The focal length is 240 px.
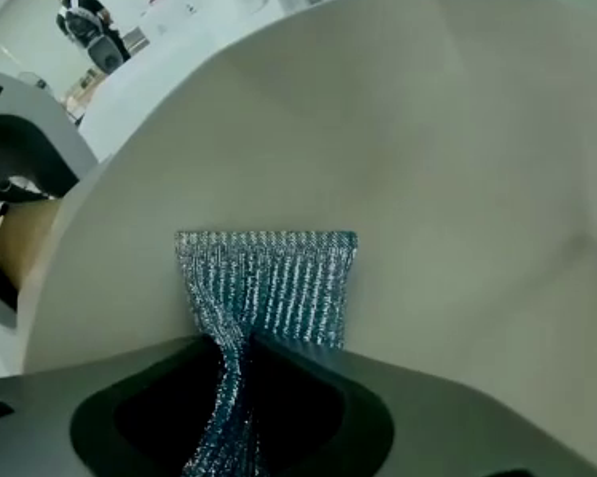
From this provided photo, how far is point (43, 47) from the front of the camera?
59.24 inches

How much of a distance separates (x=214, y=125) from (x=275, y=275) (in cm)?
8.2

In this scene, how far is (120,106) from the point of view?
0.415 m

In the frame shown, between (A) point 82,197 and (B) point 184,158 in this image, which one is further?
(B) point 184,158

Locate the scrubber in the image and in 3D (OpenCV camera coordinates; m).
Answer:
[272,286], at (-0.012, 0.024, 0.118)

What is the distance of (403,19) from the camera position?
0.095 meters

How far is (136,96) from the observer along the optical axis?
1.372 ft

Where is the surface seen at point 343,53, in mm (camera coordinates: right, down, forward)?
(28, -94, 107)

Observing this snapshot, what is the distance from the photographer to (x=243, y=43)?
0.096 metres

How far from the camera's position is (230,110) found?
0.359 feet

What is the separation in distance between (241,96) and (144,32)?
1693 mm

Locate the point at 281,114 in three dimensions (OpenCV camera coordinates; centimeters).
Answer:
(-0.7, -6.6, 11.9)

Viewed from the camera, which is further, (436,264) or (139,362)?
(436,264)

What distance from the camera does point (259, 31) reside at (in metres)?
0.095

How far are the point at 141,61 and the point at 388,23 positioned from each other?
67.8 centimetres

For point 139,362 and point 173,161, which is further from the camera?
point 173,161

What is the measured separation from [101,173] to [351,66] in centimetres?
13.6

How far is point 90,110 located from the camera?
1.339 ft
